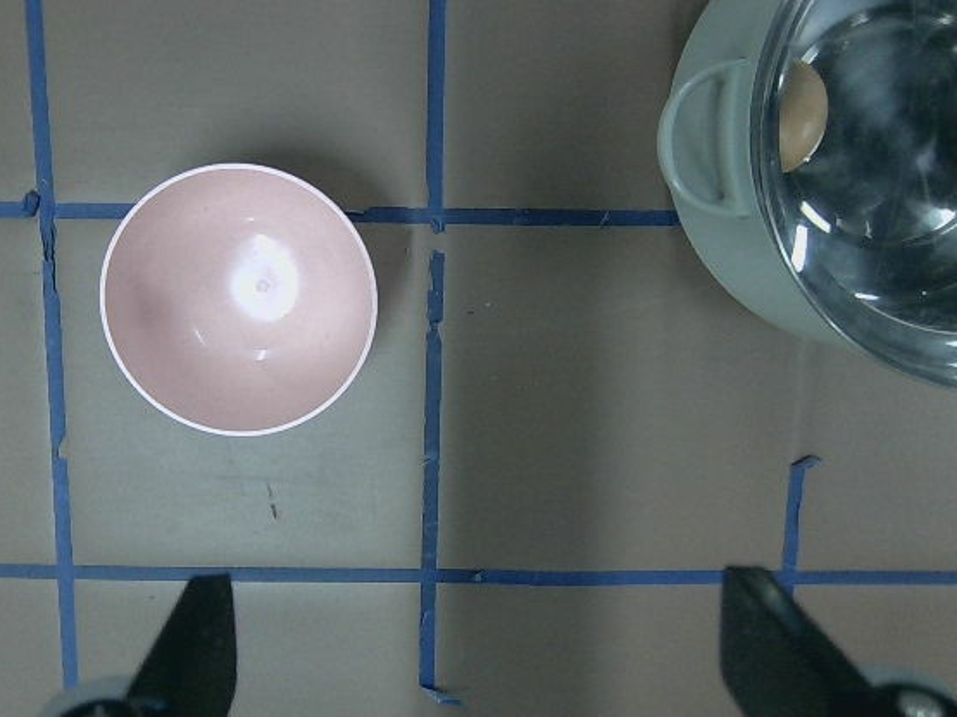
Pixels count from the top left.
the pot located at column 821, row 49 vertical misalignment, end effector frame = Up by 17 centimetres.
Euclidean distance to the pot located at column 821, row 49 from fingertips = 41 centimetres.
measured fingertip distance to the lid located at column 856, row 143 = 41 centimetres.
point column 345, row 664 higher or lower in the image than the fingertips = Lower.
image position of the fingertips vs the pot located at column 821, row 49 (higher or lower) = Lower.
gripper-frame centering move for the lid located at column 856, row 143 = Right by 24 centimetres; up by 12 centimetres.
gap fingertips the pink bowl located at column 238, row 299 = 36 centimetres.
